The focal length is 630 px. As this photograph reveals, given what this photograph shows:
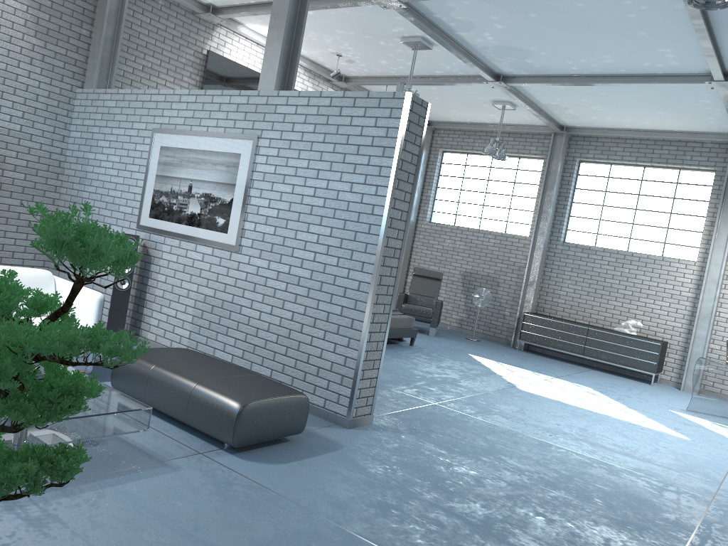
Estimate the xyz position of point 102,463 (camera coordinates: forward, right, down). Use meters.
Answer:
(3.29, -1.36, 0.99)

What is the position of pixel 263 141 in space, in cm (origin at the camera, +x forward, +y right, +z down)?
(537, -86, -112)

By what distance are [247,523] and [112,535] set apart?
0.59 meters

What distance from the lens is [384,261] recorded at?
467 cm

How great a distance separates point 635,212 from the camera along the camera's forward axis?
1068 centimetres

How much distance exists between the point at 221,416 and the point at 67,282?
204cm

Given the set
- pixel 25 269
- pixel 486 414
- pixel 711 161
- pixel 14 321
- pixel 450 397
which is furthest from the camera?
pixel 711 161

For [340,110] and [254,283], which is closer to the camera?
[340,110]

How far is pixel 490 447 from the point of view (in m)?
4.84

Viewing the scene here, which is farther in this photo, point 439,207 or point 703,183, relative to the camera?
point 439,207

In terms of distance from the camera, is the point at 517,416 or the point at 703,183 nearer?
the point at 517,416

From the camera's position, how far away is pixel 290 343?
504 cm

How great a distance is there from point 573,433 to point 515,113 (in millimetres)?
6554

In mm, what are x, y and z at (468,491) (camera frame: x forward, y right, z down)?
(3832, 633, 1329)

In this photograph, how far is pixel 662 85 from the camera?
7.62 m

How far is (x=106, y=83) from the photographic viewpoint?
7.20 metres

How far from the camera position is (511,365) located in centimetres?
920

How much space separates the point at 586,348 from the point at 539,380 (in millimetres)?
2442

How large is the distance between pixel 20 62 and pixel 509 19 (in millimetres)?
5192

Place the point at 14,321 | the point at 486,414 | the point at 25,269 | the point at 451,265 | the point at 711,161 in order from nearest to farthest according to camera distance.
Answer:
the point at 14,321, the point at 25,269, the point at 486,414, the point at 711,161, the point at 451,265

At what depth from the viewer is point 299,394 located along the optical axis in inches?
161

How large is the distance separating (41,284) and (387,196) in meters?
2.76

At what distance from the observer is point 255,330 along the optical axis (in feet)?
17.3
